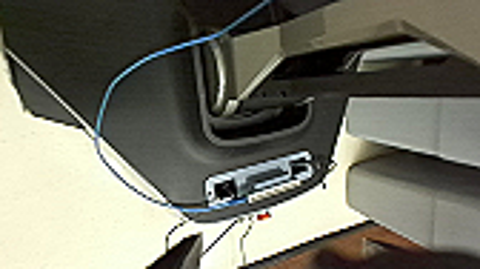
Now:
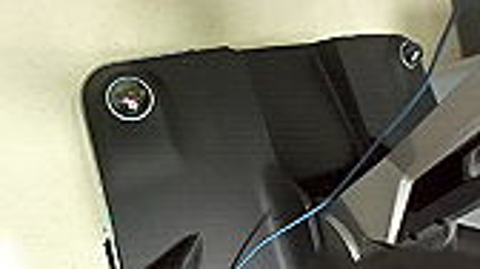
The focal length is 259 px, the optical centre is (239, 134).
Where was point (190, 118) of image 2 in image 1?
out of view
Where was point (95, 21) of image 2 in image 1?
out of view
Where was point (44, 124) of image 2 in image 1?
out of view
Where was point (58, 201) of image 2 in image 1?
out of view
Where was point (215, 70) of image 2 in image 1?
out of view
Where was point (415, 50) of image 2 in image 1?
out of view
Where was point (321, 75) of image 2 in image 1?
out of view
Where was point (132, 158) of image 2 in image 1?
out of view
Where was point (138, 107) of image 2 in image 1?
out of view
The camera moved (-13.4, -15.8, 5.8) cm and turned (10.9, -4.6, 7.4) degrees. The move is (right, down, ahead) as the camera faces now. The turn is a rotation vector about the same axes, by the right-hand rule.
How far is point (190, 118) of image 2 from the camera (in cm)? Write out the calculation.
Same point in image 1: out of view, so can't triangulate
Depth by eye ≈ 34.8 cm
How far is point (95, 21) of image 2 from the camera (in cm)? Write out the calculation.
Same point in image 1: out of view, so can't triangulate
Depth by eye ≈ 59.8 cm
